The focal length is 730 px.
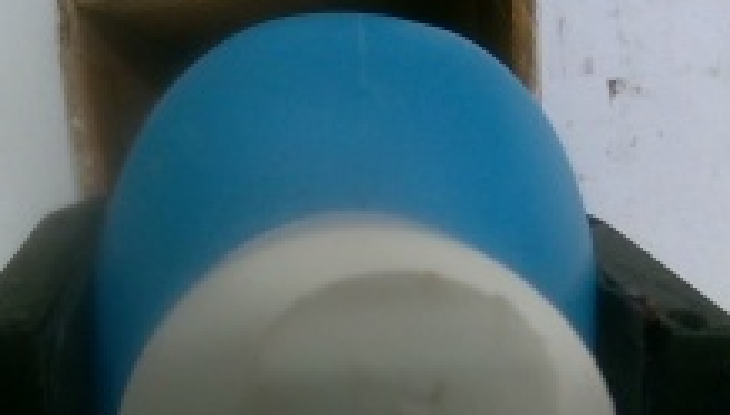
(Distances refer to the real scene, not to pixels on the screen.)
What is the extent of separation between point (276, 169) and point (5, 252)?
0.941 feet

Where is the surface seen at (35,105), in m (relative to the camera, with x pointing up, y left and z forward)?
(0.046, 0.147, 0.304)

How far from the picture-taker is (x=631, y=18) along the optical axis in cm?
31.7

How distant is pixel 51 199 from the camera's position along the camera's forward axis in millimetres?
309

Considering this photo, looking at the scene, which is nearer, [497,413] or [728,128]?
[497,413]

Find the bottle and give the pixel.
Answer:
[339,252]

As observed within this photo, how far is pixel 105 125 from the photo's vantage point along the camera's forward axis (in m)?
0.15

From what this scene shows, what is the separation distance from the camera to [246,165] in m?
0.07

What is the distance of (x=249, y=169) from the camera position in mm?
72

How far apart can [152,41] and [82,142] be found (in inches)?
2.14

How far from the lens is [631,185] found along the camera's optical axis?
1.064 feet

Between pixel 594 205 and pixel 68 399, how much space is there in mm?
282

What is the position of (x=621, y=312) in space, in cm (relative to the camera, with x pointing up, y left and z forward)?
(-1.1, -2.7, 8.4)

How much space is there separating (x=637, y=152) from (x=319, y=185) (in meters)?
0.28

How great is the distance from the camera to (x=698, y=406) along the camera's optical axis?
7.8cm

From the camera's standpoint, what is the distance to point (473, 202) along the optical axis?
2.96 inches

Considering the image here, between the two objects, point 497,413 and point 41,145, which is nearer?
point 497,413

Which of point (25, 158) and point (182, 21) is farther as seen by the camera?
point (25, 158)
